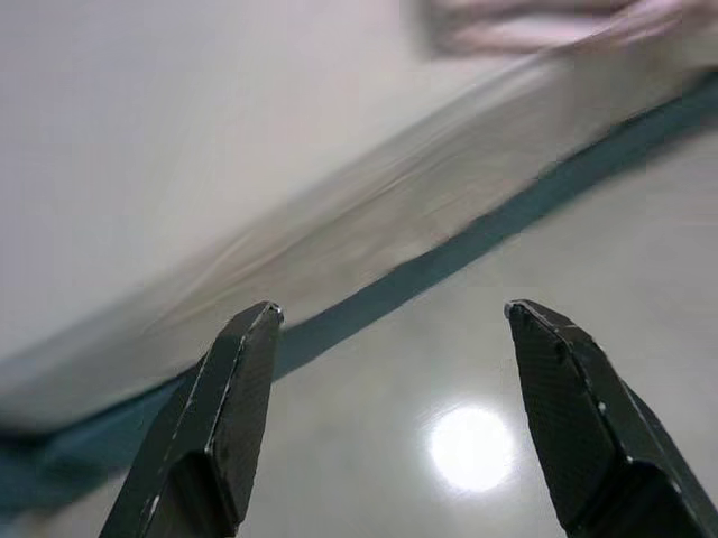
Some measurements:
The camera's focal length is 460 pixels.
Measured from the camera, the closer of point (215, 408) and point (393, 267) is point (215, 408).
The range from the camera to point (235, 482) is 0.075 metres.
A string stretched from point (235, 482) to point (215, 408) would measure 0.014 metres.
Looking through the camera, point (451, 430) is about 0.798 metres away.
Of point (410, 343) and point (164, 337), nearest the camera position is point (164, 337).
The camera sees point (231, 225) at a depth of 0.515 metres.
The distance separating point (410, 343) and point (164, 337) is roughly 0.470 metres.
